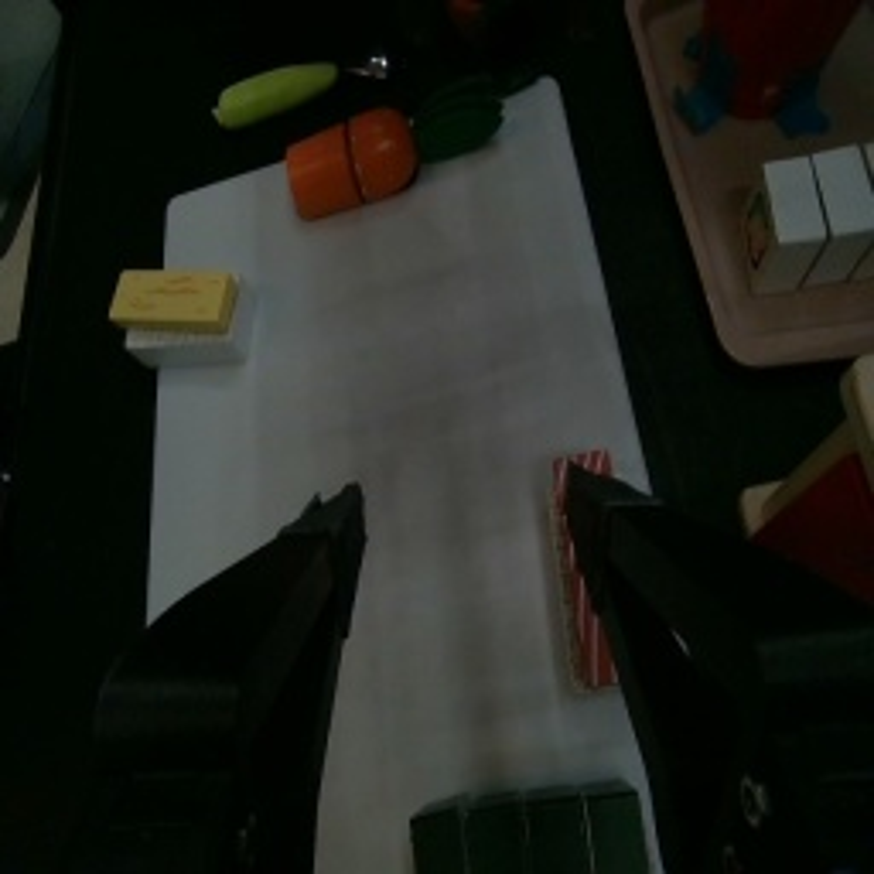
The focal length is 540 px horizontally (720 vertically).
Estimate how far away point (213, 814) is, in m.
0.067
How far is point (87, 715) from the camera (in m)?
0.275
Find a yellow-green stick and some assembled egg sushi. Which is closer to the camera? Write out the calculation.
Yellow-green stick: pixel (274, 90), depth ≈ 35.4 cm
Assembled egg sushi: pixel (175, 308), depth ≈ 29.3 cm
Compare the depths: 29.3 < 35.4
Closer: assembled egg sushi
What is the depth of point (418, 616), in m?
0.263
